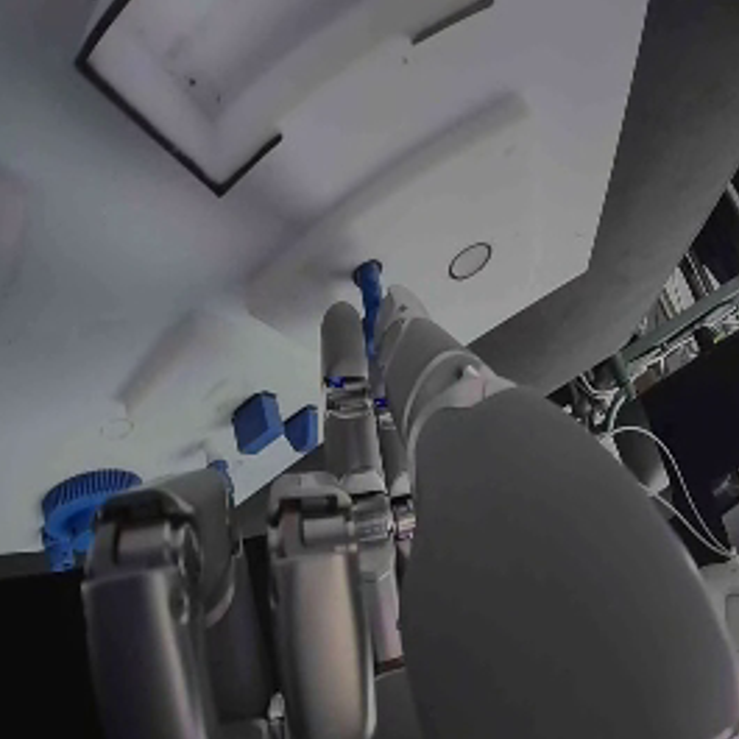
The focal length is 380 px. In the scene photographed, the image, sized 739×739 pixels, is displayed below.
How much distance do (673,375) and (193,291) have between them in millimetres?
1512

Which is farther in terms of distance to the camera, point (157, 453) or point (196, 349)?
point (157, 453)

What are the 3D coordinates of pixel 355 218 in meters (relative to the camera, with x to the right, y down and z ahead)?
(-0.006, -0.040, 0.126)

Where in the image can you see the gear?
(87, 508)

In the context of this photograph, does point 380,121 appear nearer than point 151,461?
Yes

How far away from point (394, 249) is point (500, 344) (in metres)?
0.188

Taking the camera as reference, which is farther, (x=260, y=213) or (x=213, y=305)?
(x=213, y=305)

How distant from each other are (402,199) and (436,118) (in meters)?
0.026

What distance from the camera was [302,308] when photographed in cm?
15.3

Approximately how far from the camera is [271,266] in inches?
5.19

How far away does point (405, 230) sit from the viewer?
0.139 metres

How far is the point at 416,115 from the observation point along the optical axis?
0.105 meters

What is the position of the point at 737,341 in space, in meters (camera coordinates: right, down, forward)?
(1.201, -0.127, 0.842)

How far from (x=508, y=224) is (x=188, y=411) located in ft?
0.542

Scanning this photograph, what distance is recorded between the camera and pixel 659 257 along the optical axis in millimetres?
281

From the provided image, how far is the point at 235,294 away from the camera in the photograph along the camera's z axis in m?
0.135

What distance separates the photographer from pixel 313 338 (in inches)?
6.85

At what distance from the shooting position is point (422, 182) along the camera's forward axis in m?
0.123
